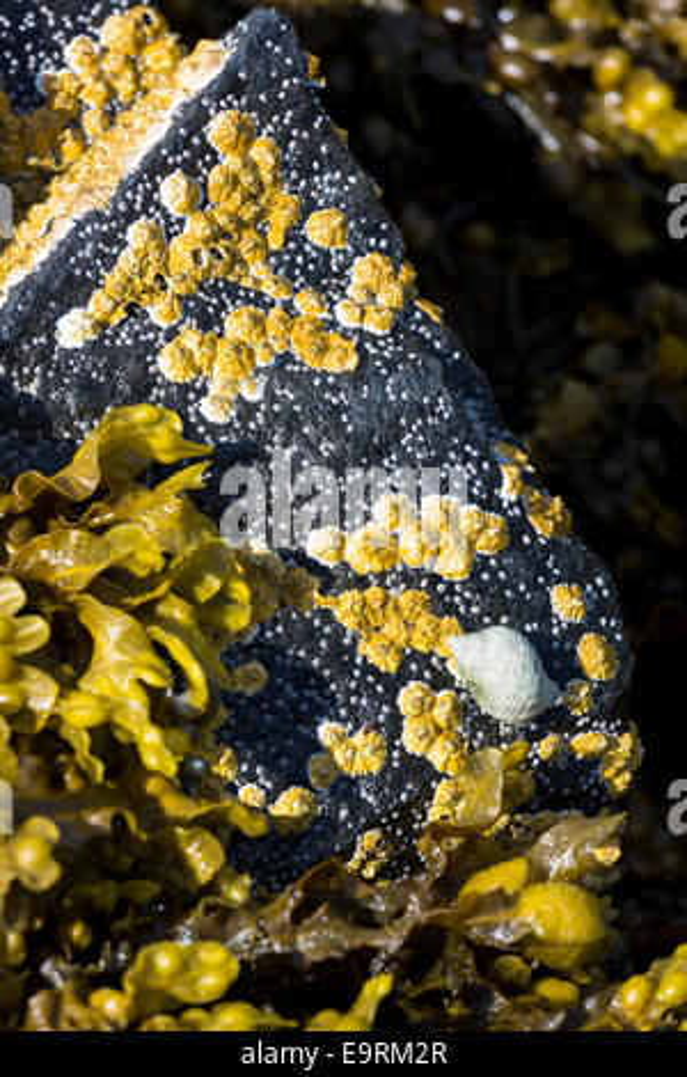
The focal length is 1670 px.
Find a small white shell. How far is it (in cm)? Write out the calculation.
Position in the image: (504, 674)
Opposite edges: (452, 635), (546, 709)
Apparent span = sqrt((546 - 452)^2 + (709 - 635)^2) = 120 px
Actual span: about 2.7 cm
Distance from the camera = focal length * actual span / apparent span = 1670 * 2.7 / 120 = 37.6 cm
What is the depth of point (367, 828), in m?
0.379
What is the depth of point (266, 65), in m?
0.397
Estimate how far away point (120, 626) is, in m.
0.343
